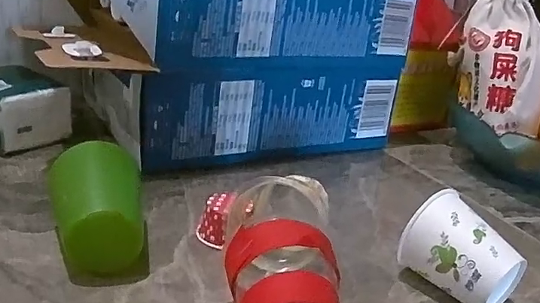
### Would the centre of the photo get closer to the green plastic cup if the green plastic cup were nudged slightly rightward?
Yes

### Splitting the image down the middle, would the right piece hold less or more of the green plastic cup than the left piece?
Less

